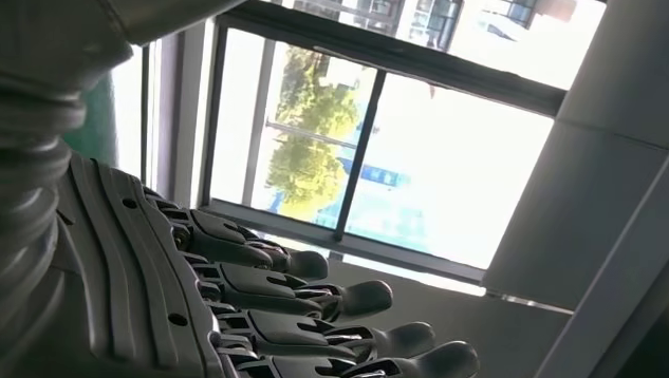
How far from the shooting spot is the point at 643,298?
2089 millimetres

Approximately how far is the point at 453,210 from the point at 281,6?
129.1cm

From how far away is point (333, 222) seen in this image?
2447 millimetres

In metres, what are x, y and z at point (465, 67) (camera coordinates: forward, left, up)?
(2.031, -0.600, 0.558)

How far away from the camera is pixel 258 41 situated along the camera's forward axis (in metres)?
2.202

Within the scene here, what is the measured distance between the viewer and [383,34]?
2063 mm

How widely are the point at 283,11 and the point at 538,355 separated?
2195 millimetres

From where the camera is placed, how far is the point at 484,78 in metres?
2.037

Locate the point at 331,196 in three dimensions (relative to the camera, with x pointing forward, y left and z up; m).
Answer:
(2.397, 0.010, -0.041)

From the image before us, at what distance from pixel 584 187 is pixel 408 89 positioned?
93.7 centimetres

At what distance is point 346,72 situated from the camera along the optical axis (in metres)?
2.168

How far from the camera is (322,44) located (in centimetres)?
210.2

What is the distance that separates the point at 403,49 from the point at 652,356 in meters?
1.883

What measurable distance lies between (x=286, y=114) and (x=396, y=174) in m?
0.627

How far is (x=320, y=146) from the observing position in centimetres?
232.2

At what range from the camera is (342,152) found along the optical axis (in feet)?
7.584

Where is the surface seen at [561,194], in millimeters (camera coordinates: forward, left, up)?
(2031, -1061, -27)

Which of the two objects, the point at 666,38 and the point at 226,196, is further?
the point at 226,196

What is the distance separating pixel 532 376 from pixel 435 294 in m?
0.755
